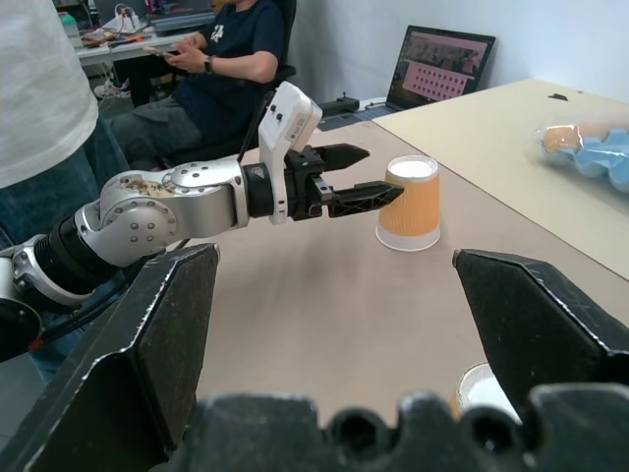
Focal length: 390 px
Q1. How much farther from the camera is the spot at pixel (494, 30) than the spot at pixel (606, 239)?
(A) 28.7 inches
(B) 62.0 inches
(C) 19.5 inches
(D) 42.2 inches
A1. (C)

Q2. How much farther from the camera is the spot at pixel (423, 31) than the spot at pixel (28, 327)?
(A) 67.3 inches
(B) 145.0 inches
(C) 31.3 inches
A2. (C)

Q3. How much farther from the camera is the spot at pixel (60, 43) than the spot at pixel (125, 177)?
(A) 6.5 inches
(B) 13.4 inches
A3. (B)

Q4. Depth of the spot at pixel (471, 33) from the viewer?
(A) 36.6 inches
(B) 17.1 inches
A4. (A)

